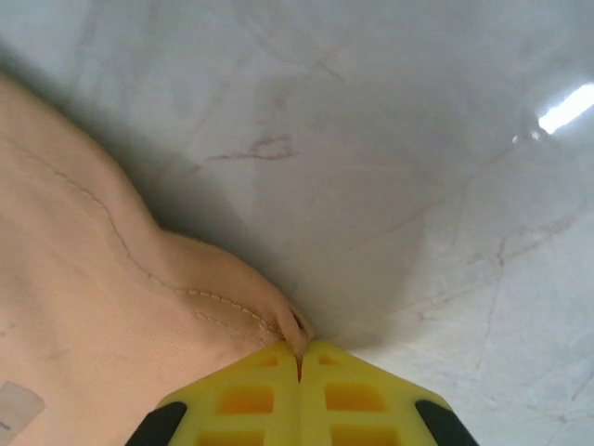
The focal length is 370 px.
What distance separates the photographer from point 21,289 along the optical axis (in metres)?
0.099

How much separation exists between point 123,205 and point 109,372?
2.63 inches

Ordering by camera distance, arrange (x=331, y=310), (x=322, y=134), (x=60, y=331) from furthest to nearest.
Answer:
(x=60, y=331) → (x=331, y=310) → (x=322, y=134)

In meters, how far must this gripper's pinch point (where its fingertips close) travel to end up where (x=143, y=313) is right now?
0.042

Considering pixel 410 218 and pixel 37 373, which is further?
pixel 37 373

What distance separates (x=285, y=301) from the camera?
0.084 metres

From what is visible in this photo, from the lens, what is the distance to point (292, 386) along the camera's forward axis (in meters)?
0.068

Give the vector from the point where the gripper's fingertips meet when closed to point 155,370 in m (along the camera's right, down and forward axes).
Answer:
(-0.042, 0.008, 0.015)

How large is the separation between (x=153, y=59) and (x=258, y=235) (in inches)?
1.49

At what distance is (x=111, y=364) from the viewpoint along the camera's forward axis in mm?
111

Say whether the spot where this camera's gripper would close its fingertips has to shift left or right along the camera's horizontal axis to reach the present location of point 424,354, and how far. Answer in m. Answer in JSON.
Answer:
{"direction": "right", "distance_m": 0.031}

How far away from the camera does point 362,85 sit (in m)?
0.057

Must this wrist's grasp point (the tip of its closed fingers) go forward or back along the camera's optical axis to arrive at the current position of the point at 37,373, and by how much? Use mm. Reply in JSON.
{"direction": "forward", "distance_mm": 29}

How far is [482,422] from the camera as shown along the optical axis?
0.100m

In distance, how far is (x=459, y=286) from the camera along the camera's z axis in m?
0.076

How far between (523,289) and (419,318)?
0.072ft

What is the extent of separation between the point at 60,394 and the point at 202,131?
11.7 cm

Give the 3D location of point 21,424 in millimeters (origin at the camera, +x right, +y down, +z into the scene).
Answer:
(-108, 80, 145)

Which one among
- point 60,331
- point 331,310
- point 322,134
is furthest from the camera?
point 60,331

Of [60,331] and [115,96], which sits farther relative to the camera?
[60,331]

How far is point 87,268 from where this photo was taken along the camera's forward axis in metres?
0.089

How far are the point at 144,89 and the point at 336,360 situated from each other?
2.59 inches

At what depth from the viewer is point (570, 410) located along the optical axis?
91mm

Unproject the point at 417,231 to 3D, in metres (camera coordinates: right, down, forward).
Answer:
(0.024, 0.001, 0.070)

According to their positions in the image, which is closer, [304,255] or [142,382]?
[304,255]

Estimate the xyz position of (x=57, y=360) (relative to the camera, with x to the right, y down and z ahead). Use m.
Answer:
(-0.075, 0.044, 0.116)
